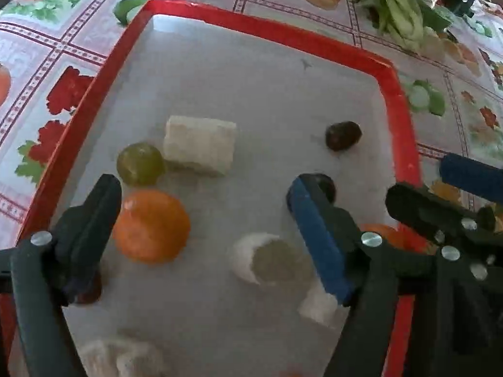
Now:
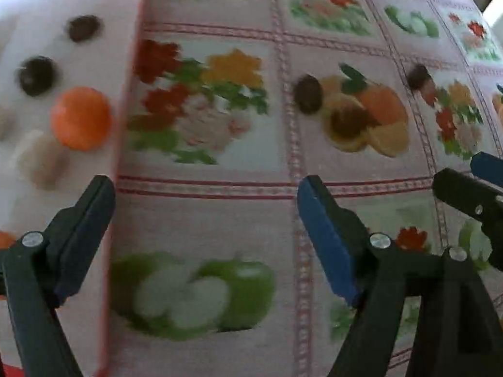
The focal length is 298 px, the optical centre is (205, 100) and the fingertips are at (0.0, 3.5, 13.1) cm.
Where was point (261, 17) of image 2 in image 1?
[456, 141]
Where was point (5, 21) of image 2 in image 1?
[216, 86]
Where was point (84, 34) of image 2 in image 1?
[344, 144]
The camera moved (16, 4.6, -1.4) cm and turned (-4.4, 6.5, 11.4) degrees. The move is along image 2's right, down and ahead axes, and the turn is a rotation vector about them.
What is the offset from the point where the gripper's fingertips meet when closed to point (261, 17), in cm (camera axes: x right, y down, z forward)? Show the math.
Match in image 1: (456, 141)
Lens distortion: too large to triangulate
Depth by eye: about 24.0 cm
Right of the camera: about 4.7 cm
Down from the camera: about -7.0 cm
Offset = (right, down, depth) - fingertips = (4.7, -7.0, 24.0) - (0.0, 3.5, 13.1) = (4.7, -10.5, 10.9) cm
Would closing now pinch that exact spot? no
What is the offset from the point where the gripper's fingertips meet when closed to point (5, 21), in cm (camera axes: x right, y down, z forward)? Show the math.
Match in image 1: (216, 86)
Lens distortion: too large to triangulate
Depth by eye: about 21.3 cm
Right of the camera: about -17.6 cm
Down from the camera: about -6.9 cm
Offset = (right, down, depth) - fingertips = (-17.6, -6.9, 21.3) - (0.0, 3.5, 13.1) = (-17.6, -10.4, 8.2) cm
Would closing now pinch that exact spot? no
